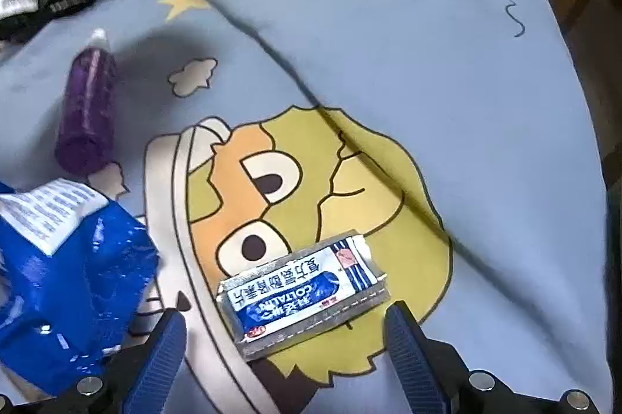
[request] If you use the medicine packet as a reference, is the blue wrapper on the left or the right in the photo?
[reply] Left.
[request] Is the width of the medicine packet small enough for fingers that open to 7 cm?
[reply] Yes.
